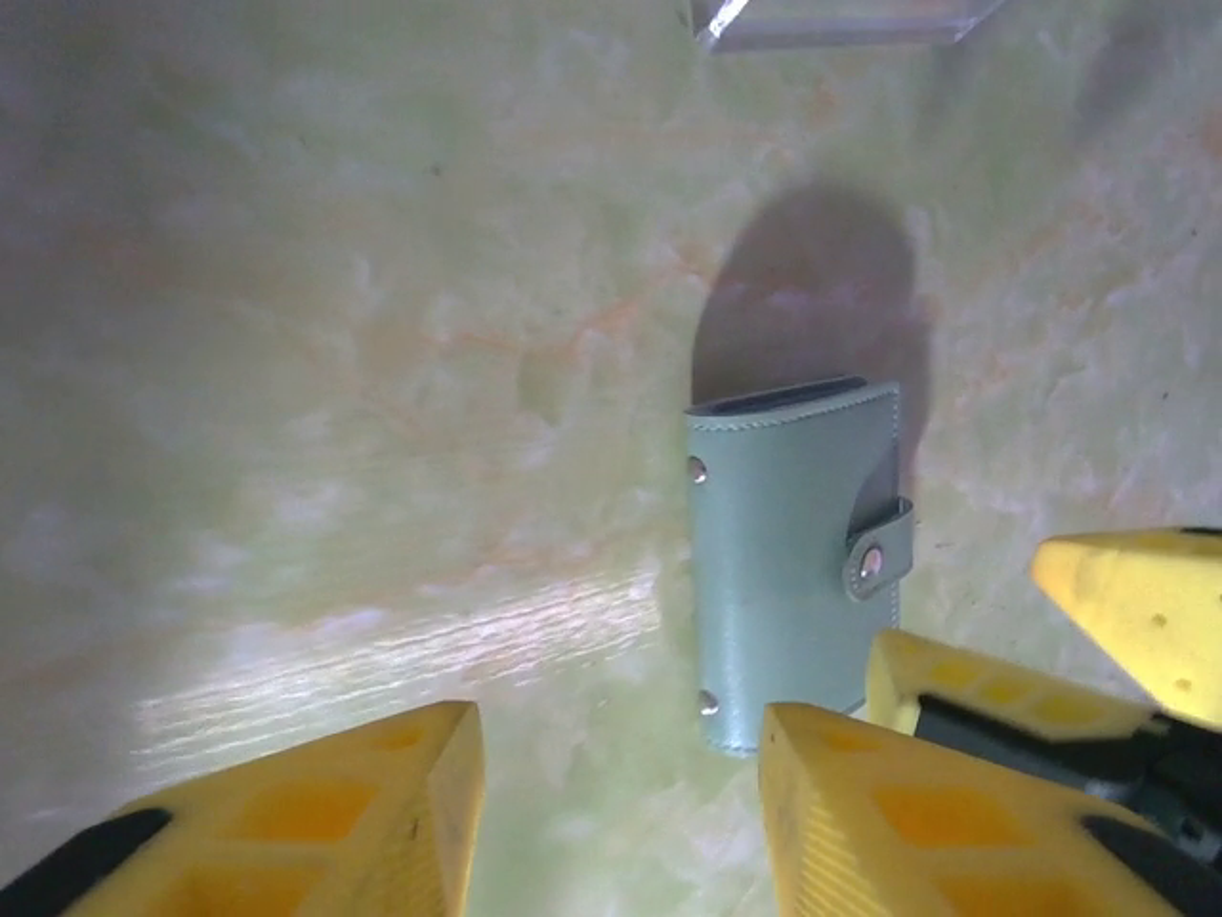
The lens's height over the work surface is 178 mm.
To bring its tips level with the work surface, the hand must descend 102 mm.
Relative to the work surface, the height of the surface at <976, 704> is 97 mm.
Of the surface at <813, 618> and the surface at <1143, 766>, the surface at <1143, 766> is higher.
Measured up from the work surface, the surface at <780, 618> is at 20 mm.
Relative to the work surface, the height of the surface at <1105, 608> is 74 mm.
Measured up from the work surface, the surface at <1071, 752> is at 116 mm.
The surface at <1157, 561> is 85 mm above the work surface.
